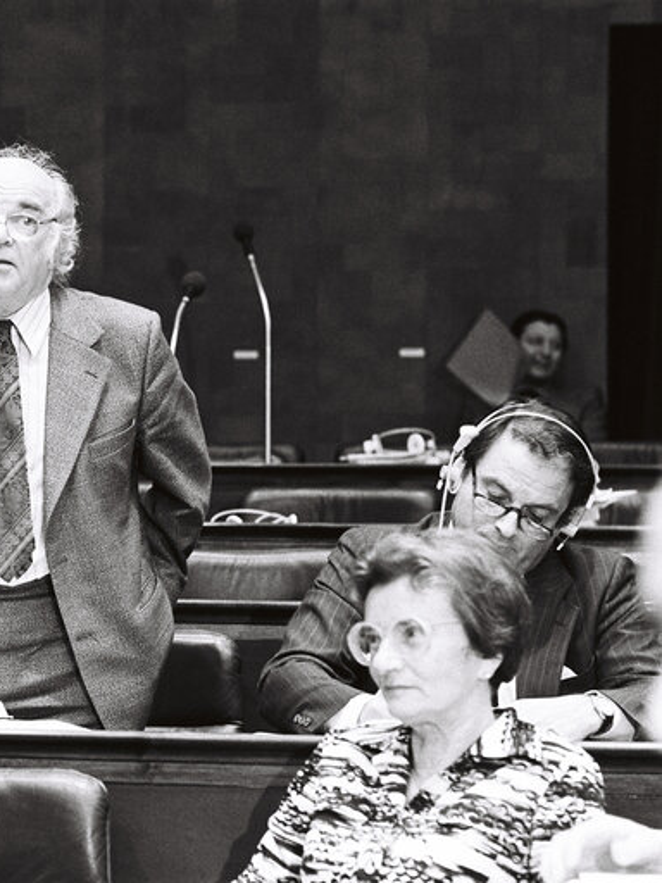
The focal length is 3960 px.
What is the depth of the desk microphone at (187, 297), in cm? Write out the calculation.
Edge pixels: (204, 274), (169, 349)
Physical span parallel to the image plane ≈ 27.8 cm
Span in pixels = √((204 - 169)² + (349 - 274)²) = 83 px
Depth = focal length · physical span / span in pixels = 3960 · 27.8 / 83 = 1326.4 cm
